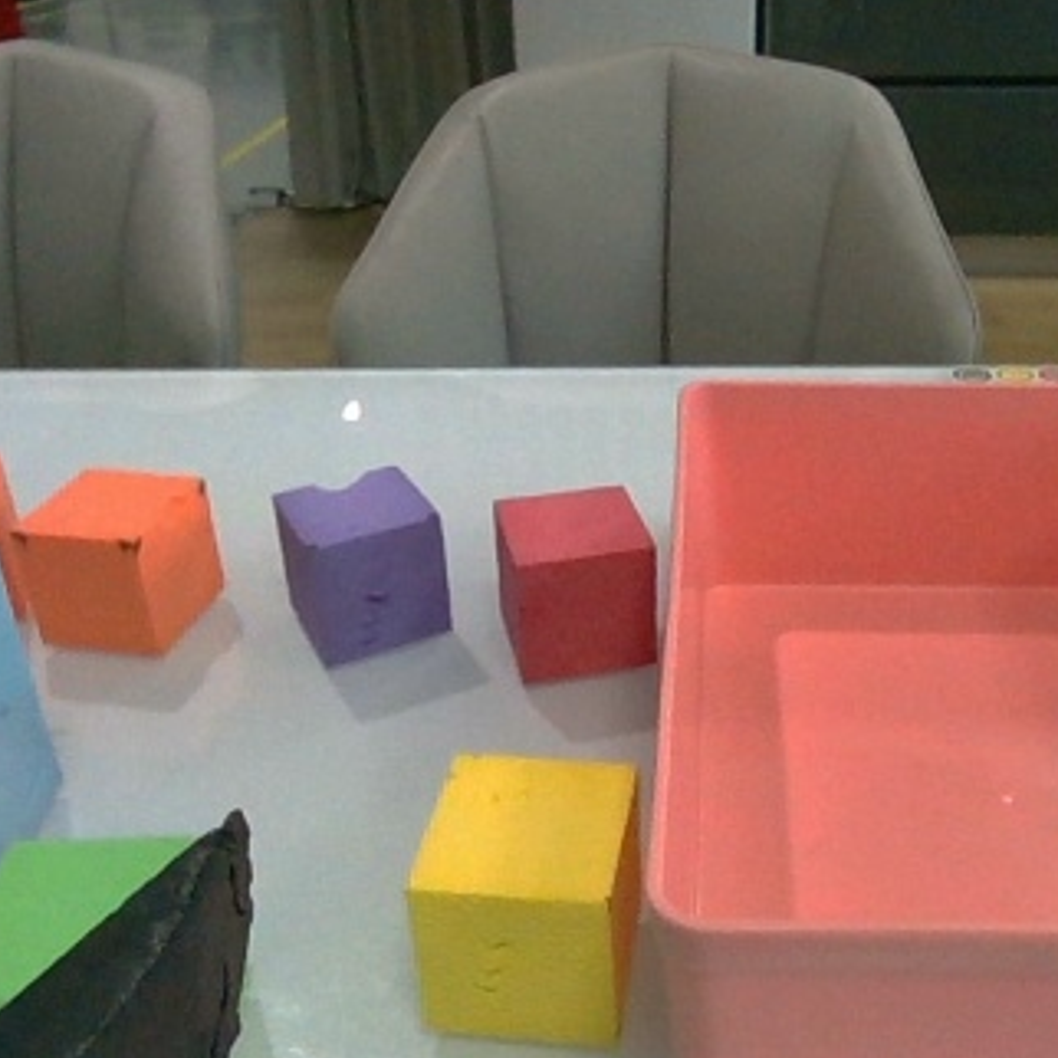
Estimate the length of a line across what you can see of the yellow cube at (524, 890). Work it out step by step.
Real size ≈ 8.6 cm
Opposite edges: (512, 1039), (535, 757)
Apparent size = √((535 − 512)² + (1039 − 757)²) = 283 px
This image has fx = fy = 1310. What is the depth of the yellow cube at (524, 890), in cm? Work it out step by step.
Depth = focal length × real size / apparent size = 1310 × 8.6 / 283 = 39.8 cm
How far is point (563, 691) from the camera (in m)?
0.568
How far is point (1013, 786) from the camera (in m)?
0.503
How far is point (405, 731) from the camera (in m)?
0.546
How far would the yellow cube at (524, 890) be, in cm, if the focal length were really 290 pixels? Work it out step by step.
Depth = focal length × real size / apparent size = 290 × 8.6 / 283 = 8.8 cm
